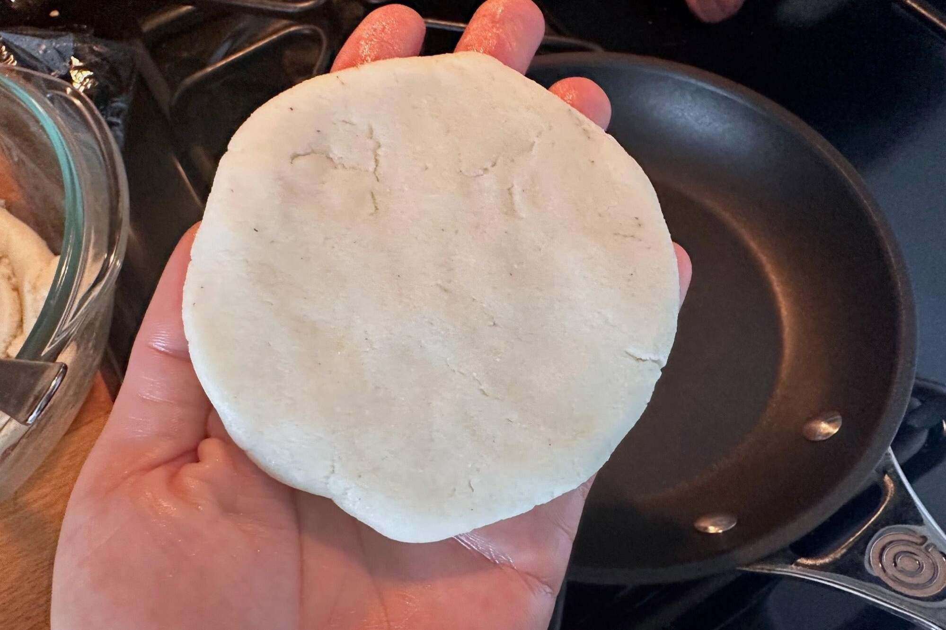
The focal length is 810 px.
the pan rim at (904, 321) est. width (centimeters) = 21.5
